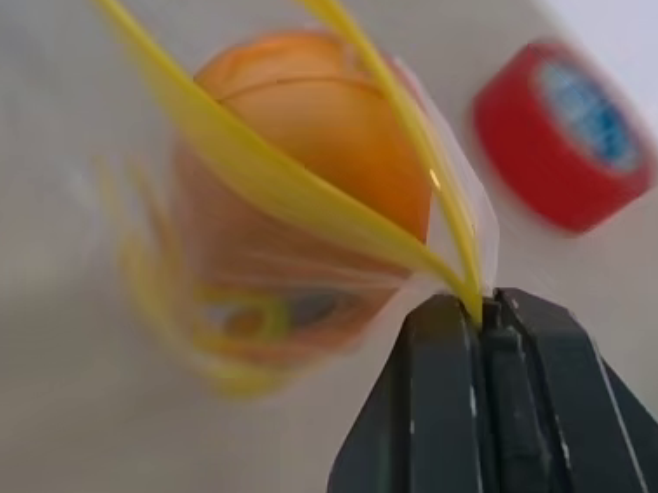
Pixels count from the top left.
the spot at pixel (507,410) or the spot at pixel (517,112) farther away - The spot at pixel (517,112)
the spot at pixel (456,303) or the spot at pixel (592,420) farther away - The spot at pixel (456,303)
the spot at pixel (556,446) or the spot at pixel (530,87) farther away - The spot at pixel (530,87)
